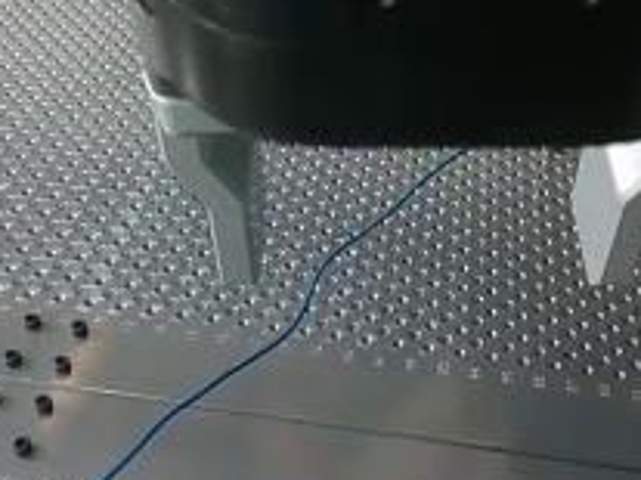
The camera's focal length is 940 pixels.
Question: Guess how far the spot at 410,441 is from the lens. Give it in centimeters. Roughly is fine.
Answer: I'd say 54 centimeters.

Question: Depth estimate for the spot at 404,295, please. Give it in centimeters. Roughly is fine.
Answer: About 63 centimeters.

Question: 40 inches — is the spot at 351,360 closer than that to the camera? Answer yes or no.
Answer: yes

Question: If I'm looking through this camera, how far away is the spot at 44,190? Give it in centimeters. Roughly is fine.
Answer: It's roughly 70 centimeters from the lens.

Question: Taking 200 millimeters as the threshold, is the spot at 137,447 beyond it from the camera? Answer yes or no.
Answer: yes

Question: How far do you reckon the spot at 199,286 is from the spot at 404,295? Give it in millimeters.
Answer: Around 136 millimeters, point to point.

